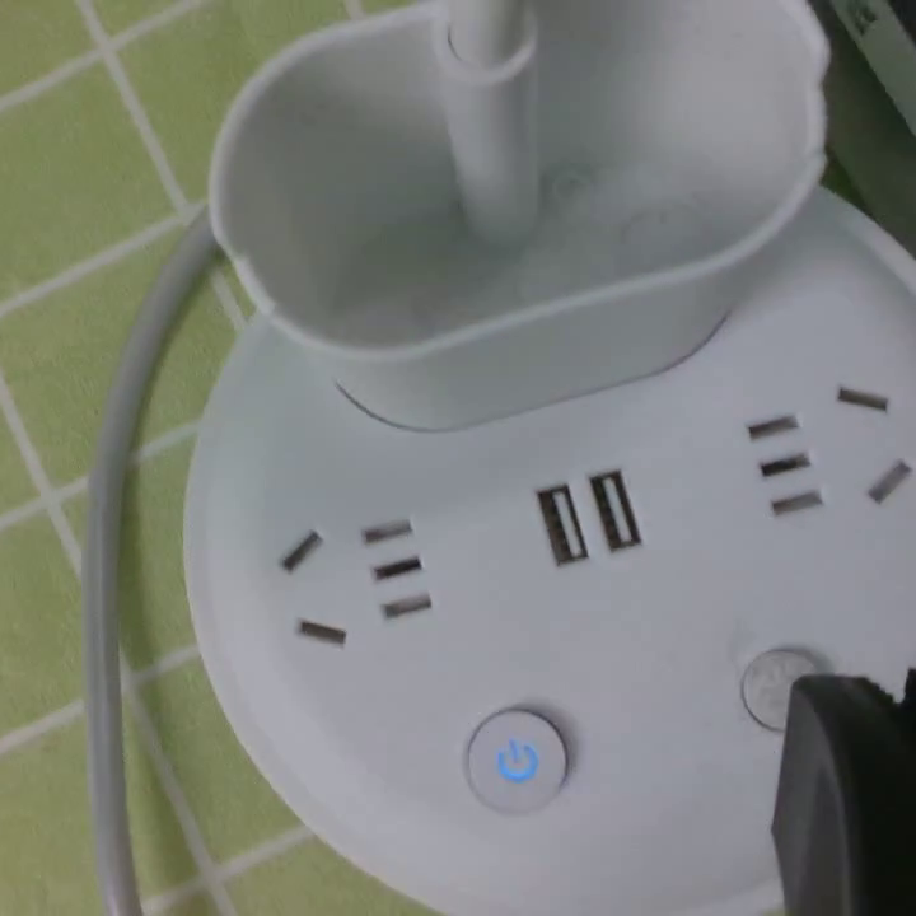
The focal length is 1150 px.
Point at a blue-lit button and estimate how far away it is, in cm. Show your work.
Location: (518, 752)
Edges: (516, 710), (516, 813)
Apparent span = 813 - 710 = 103 px
Physical span ≈ 1.6 cm
Distance from the camera = focal length · physical span / apparent span = 1150 · 1.6 / 103 = 17.9 cm
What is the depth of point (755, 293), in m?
0.180
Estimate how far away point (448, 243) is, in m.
0.177
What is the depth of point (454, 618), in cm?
18.0
